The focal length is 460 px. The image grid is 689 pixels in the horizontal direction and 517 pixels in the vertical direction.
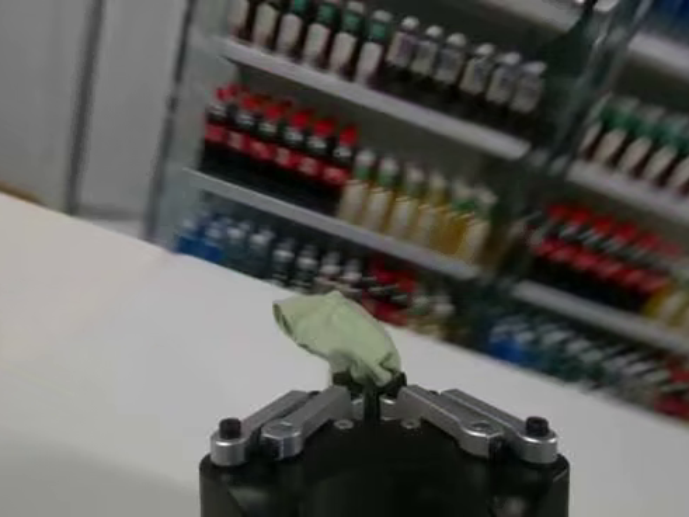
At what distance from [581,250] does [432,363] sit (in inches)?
37.90

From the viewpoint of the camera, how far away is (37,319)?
420 mm

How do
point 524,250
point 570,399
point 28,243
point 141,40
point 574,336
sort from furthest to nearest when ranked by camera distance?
point 141,40, point 574,336, point 524,250, point 570,399, point 28,243

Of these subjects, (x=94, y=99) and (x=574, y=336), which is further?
(x=94, y=99)

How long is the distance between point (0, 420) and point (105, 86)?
1914 millimetres

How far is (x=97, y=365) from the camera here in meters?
0.394

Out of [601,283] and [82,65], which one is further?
[82,65]

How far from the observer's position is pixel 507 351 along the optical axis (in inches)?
55.67

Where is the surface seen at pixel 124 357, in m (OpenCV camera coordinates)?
(-0.199, 0.089, 0.413)

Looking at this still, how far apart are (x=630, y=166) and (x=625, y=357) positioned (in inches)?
24.36

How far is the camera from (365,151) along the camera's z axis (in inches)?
55.97

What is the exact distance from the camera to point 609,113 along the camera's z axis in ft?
4.142

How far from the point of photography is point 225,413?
392 millimetres

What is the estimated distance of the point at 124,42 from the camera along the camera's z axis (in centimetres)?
182.7

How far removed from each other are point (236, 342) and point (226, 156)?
37.01 inches

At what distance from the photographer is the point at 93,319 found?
1.463 ft

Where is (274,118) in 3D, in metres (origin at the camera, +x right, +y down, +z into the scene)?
(-0.197, -0.390, 1.300)

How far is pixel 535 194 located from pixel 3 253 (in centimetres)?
112.5

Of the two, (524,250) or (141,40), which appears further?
(141,40)

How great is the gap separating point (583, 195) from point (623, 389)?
0.634 meters

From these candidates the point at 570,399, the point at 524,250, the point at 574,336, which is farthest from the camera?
the point at 574,336

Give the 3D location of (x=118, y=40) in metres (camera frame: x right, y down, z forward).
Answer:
(-0.897, -0.864, 1.827)

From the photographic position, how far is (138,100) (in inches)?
74.38
